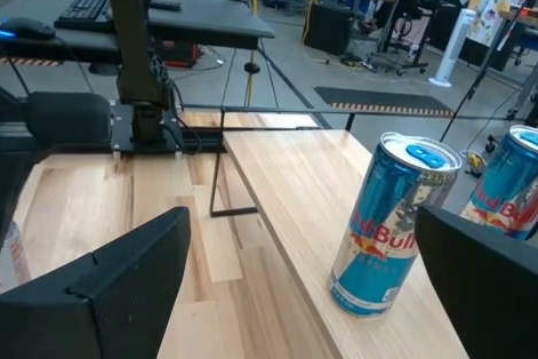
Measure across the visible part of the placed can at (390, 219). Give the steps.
Physical size ≈ 13.9 cm
Edges: (350, 311), (426, 138)
Size in the image = √((426 − 350)² + (311 − 138)²) = 189 px
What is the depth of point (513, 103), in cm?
392.0
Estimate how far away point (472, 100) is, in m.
4.072
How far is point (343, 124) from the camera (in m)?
2.958
